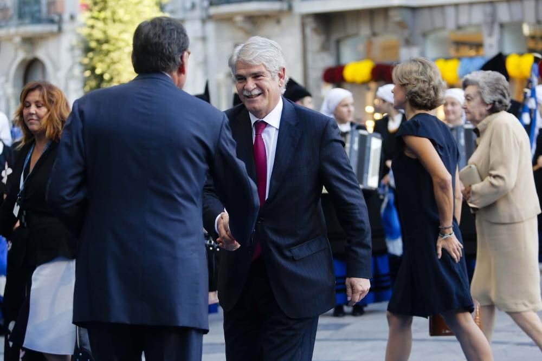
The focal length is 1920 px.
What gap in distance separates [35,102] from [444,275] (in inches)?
95.6

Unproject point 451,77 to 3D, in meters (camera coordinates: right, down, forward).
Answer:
(4.08, -2.32, 43.46)

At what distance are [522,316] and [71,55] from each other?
49958 millimetres

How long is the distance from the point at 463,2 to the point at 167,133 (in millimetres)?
38969

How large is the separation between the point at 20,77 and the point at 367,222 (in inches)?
2245

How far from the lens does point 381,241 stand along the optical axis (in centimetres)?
1767

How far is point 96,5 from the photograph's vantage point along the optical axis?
52.1m

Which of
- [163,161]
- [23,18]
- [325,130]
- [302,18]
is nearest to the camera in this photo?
[163,161]

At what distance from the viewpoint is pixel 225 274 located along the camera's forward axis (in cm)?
827

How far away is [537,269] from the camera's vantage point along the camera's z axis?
11505 millimetres

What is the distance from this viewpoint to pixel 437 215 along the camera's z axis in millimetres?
10110

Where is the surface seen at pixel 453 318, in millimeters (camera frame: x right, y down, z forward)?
(955, 722, 10051)

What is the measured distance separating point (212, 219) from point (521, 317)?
11.8 ft

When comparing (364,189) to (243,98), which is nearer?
(243,98)

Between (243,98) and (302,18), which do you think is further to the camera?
(302,18)

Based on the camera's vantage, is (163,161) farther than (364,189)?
No

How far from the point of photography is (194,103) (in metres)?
6.91

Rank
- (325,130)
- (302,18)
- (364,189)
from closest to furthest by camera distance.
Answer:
(325,130)
(364,189)
(302,18)

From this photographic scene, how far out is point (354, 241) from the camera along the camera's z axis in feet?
26.9

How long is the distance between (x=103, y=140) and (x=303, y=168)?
1.56 m

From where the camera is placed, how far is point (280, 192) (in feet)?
26.5

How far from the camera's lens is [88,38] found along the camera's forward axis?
52971 mm

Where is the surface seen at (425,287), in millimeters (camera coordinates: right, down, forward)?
(804, 560, 10038)
